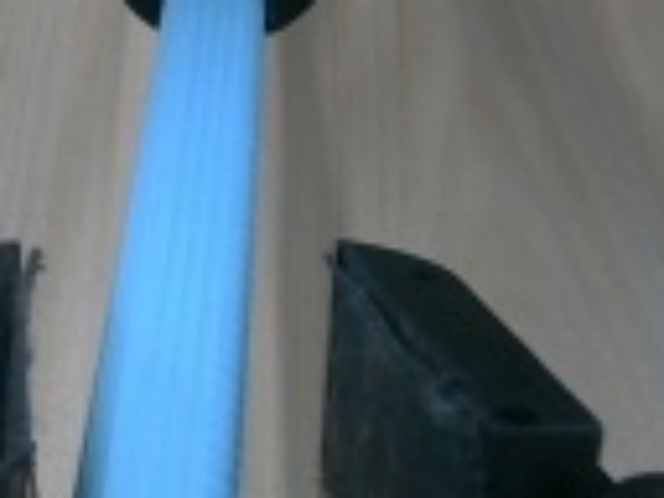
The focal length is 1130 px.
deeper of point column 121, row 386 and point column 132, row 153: point column 132, row 153
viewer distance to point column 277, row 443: 16.1 centimetres
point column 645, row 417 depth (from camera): 16.9 centimetres
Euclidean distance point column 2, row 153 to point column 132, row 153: 2.3 centimetres
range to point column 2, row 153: 19.2 centimetres
